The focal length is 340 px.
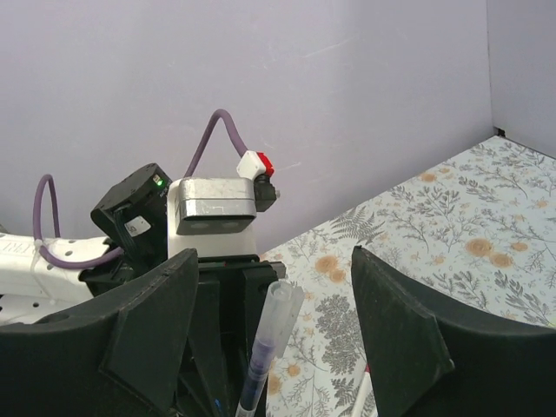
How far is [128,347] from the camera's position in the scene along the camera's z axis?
0.263ft

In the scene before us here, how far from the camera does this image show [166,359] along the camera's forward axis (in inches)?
4.18

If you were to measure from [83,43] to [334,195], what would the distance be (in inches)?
21.71

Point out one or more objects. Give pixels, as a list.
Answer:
- clear pen cap [282, 308]

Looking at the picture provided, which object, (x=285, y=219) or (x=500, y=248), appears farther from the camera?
(x=285, y=219)

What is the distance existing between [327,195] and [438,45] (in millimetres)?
373

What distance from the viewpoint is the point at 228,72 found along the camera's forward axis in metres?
0.601

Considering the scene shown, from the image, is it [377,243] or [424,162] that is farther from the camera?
[424,162]

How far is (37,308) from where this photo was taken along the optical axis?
1.227 feet

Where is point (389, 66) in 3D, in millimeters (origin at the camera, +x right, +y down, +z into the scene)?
(218, -286, 664)

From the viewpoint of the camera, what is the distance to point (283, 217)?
0.782m

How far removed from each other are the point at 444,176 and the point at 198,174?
0.515 meters

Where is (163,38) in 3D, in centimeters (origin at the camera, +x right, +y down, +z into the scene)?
(-18.7, -28.3, 55.2)

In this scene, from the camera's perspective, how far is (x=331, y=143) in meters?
0.717

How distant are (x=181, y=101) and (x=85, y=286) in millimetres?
391

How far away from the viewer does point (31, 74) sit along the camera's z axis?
20.93 inches

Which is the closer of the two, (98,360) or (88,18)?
(98,360)

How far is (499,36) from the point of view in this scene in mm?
655
